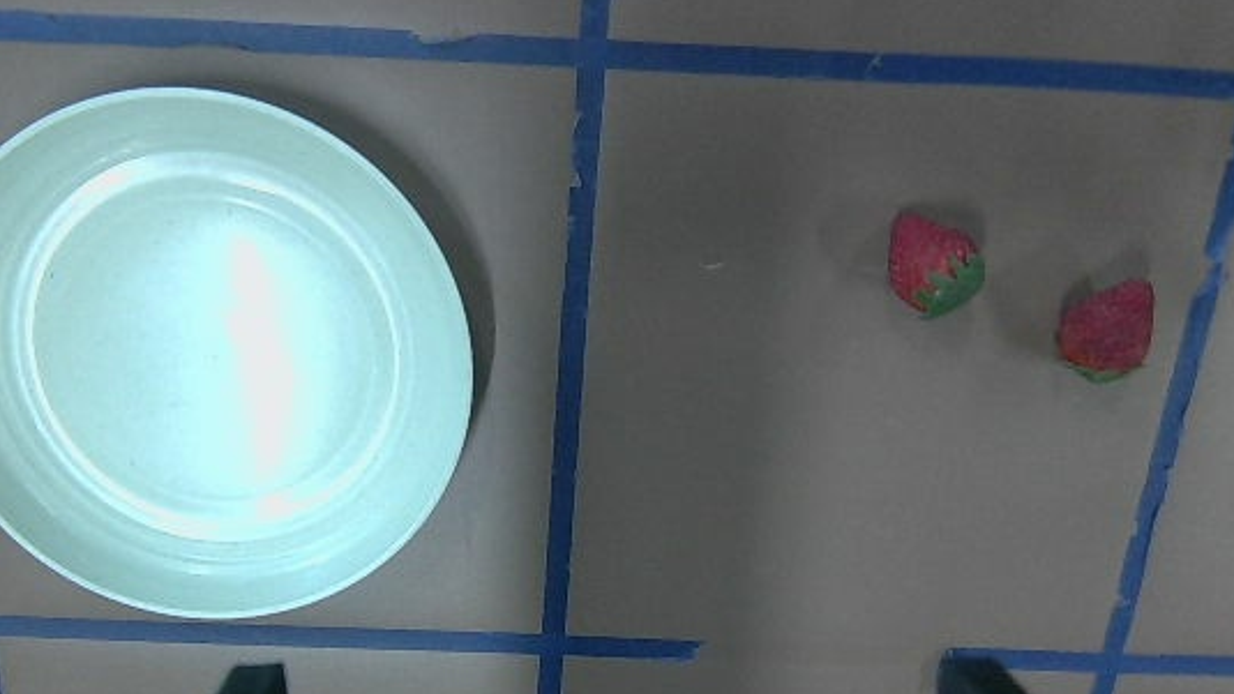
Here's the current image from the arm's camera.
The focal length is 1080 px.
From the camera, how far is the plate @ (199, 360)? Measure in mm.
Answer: Around 408 millimetres.
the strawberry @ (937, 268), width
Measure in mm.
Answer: About 33 millimetres across.
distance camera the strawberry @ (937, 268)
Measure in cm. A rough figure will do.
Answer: 38 centimetres, roughly.
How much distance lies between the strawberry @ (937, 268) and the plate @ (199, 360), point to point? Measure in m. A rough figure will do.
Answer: Straight line: 0.27 metres.
